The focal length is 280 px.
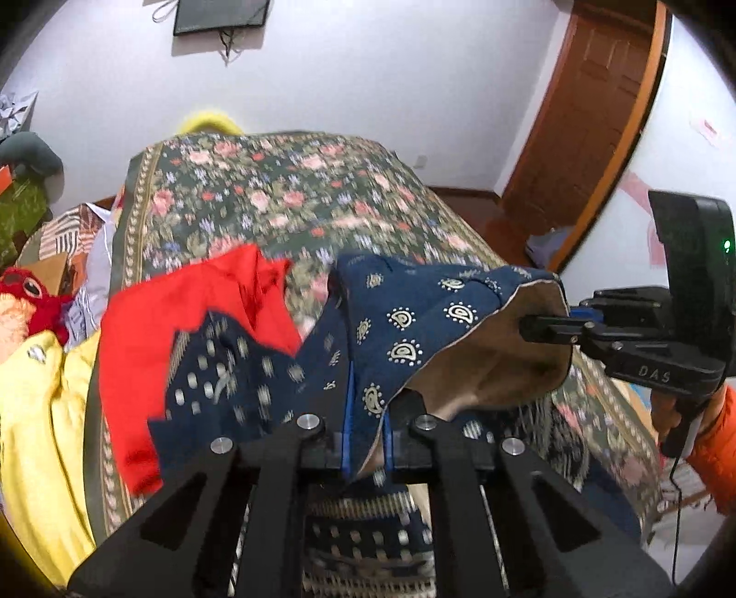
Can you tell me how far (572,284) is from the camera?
3.679ft

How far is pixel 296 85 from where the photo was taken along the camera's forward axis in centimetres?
103.3

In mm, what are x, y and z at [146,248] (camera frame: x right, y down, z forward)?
(-366, -78, 354)

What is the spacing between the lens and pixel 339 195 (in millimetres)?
518

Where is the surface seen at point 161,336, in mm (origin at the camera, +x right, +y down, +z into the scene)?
(-210, 41, 227)

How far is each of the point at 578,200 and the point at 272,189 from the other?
6.247 ft

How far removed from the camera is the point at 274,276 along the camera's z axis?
0.318 m

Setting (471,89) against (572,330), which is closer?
(572,330)

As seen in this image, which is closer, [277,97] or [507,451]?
[507,451]

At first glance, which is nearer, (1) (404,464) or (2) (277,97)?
(1) (404,464)

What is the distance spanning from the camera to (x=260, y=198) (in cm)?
49.8

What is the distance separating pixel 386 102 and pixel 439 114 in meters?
0.371

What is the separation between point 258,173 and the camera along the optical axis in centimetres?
52.4

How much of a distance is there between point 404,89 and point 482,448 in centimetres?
166.3

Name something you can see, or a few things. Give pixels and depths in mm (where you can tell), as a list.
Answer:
- large navy garment [413, 312]
- floral bedspread [299, 201]: 512 mm
- wooden door [593, 115]
- red garment [184, 322]: 252 mm

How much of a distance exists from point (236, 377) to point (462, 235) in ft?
1.806

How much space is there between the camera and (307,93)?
3.565 ft

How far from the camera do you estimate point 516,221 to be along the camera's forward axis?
197.8cm
